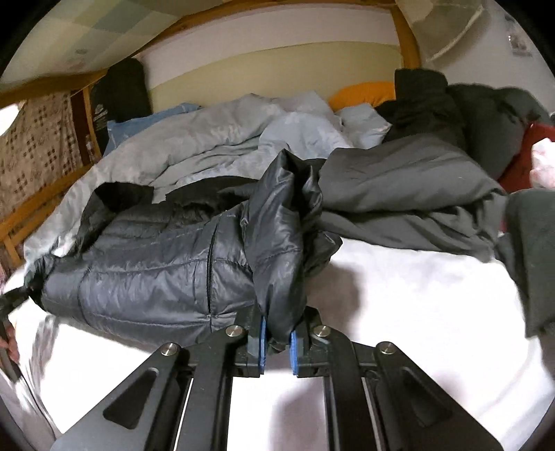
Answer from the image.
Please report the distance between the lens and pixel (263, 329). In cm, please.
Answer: 8.2 centimetres.
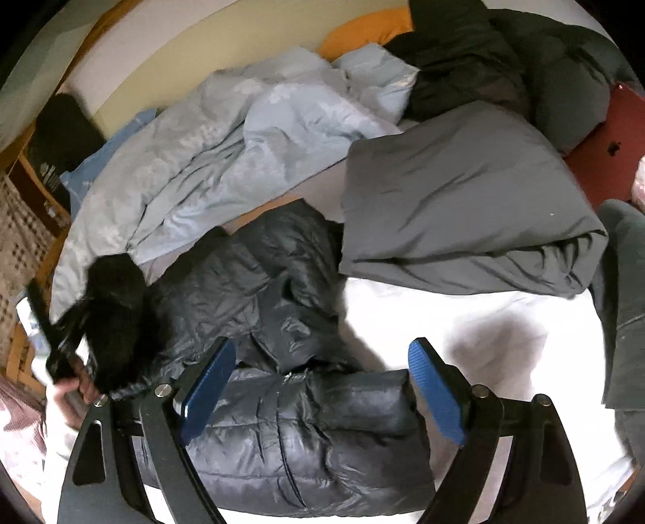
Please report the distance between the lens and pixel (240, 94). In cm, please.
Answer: 49.5 centimetres.
